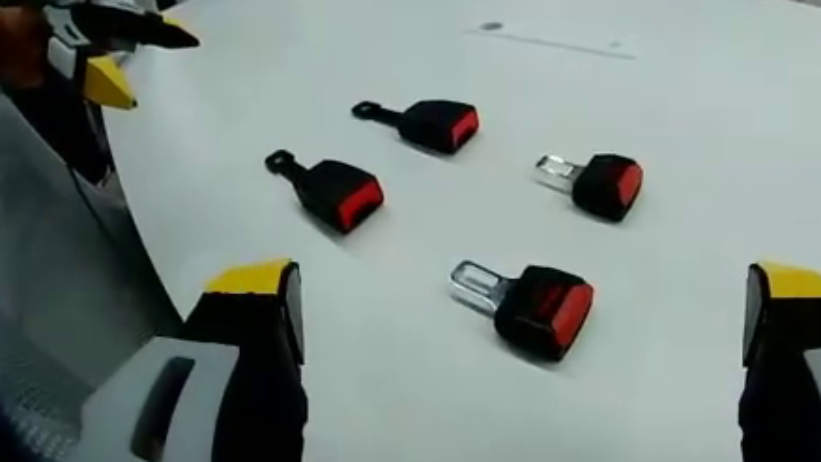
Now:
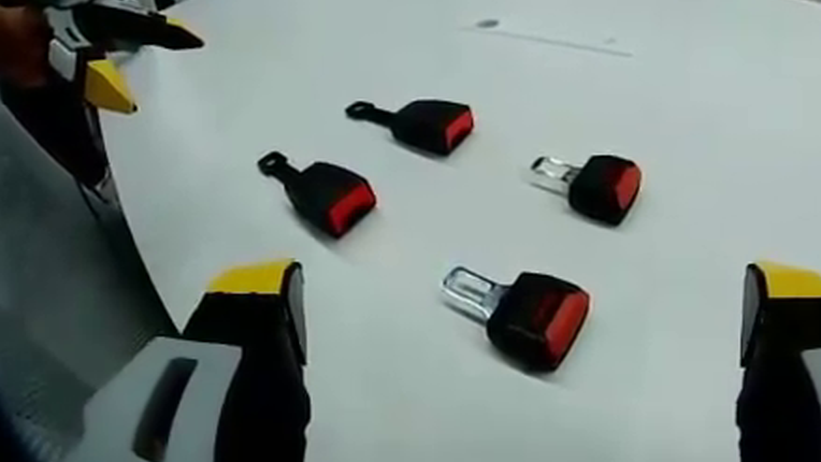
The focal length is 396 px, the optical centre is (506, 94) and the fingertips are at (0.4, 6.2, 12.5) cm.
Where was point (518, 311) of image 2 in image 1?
[525, 303]
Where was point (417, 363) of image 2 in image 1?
[426, 355]
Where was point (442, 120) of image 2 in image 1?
[448, 120]
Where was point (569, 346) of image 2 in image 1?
[574, 337]
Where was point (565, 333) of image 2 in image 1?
[571, 324]
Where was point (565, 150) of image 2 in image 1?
[568, 149]
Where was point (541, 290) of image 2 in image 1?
[546, 283]
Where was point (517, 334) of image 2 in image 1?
[524, 325]
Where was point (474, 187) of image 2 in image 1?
[480, 185]
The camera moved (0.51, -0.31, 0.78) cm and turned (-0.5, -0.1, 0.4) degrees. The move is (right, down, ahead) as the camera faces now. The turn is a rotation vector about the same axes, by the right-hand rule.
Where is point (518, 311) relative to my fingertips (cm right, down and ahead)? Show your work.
Match in image 1: (525, 303)
Lens distortion: too large to triangulate
Depth ≈ 19.5 cm
Right of the camera ≈ 0.7 cm
Down from the camera ≈ 12.0 cm
From the fingertips = (right, down, depth) - fingertips = (0.7, 12.0, 19.5) - (0.4, 6.2, 12.5) = (0.3, 5.8, 7.0) cm
Between the fingers? no
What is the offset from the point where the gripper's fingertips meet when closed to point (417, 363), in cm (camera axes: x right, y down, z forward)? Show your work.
Match in image 1: (426, 355)
Lens distortion: too large to triangulate
Depth ≈ 18.9 cm
Right of the camera ≈ -5.2 cm
Down from the camera ≈ 15.9 cm
From the fingertips = (right, down, depth) - fingertips = (-5.2, 15.9, 18.9) - (0.4, 6.2, 12.5) = (-5.6, 9.7, 6.4) cm
Between the fingers? no
